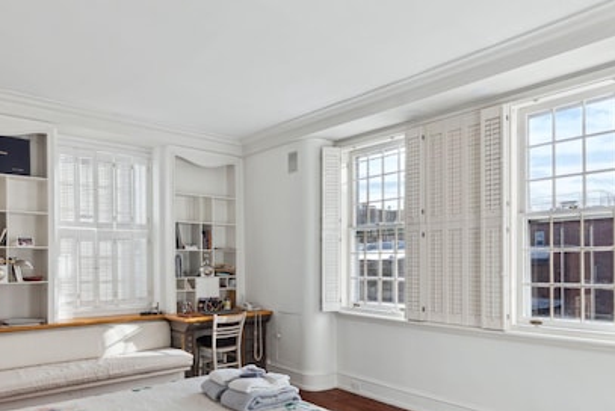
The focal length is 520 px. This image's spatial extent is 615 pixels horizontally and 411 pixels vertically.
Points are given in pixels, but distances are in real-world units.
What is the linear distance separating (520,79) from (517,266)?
137 cm

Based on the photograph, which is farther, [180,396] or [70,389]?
[70,389]

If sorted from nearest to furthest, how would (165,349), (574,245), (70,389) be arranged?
(574,245), (70,389), (165,349)

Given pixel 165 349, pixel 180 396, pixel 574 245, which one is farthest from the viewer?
pixel 165 349

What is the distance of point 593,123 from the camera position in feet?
11.6

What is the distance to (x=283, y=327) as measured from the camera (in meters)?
5.62

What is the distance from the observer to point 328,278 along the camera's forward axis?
209 inches

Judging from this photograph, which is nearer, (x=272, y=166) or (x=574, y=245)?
(x=574, y=245)

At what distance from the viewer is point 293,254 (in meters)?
5.49

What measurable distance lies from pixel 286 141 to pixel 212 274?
5.61 ft

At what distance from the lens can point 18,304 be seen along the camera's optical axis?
192 inches

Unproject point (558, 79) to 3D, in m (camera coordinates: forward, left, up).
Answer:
(3.63, -1.76, 0.88)

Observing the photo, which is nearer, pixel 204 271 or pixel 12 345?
pixel 12 345

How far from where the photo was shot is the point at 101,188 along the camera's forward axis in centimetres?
542

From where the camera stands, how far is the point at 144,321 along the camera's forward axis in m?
5.13

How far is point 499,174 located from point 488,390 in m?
1.67

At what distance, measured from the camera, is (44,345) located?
460 centimetres

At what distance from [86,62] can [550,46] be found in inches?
125

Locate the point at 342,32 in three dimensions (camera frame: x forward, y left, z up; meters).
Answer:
(3.31, -0.22, 1.08)

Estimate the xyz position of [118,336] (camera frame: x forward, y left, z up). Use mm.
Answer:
(4981, 1815, -1265)

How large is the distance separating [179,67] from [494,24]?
221 cm

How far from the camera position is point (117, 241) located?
5471mm

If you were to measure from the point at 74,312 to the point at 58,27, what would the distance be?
9.57 feet
